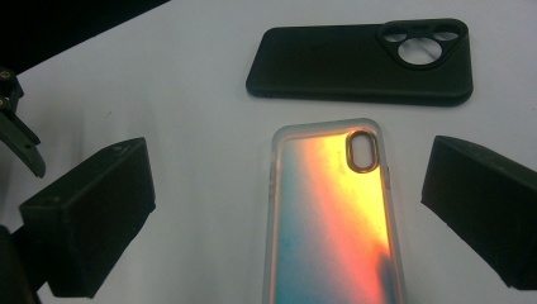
<question>What size is the matte black phone case @ (336, 62) along its longest edge in cm?</question>
<answer>I make the matte black phone case @ (336, 62) about 16.2 centimetres.</answer>
<question>Tell me how far it is between the matte black phone case @ (336, 62) and the iridescent phone case @ (332, 265). I need it in cm.</question>
<answer>14.9 centimetres</answer>
